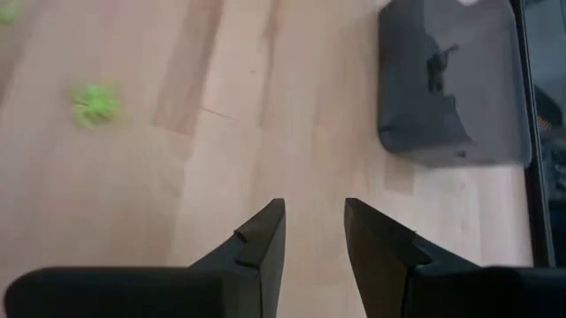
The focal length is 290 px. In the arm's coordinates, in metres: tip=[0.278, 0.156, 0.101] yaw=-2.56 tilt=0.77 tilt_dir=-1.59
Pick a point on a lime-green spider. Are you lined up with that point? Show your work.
Lime-green spider: at (95, 110)
Where the gripper would land if lowered straight down: (230, 219)
Error right in the image ≈ -0.085 m
Error up in the image ≈ 0.056 m
Image right, in the arm's axes = (cos(yaw), sin(yaw)) = (cos(-2.56), sin(-2.56)) = (-0.836, -0.549)
Image up, in the arm's axes = (-sin(yaw), cos(yaw)) = (0.549, -0.836)
Move = error right · image right + error up · image up = -0.085 · (-0.836, -0.549) + 0.056 · (0.549, -0.836) = (0.102, 0.000) m
New position = tip + move = (0.278, 0.156) + (0.102, 0.000) = (0.380, 0.156) m
Length of the move = √(0.102² + 0.000²) = 0.102 m
Lined up (within 0.02 m)? 0.102 ≥ 0.02, so no
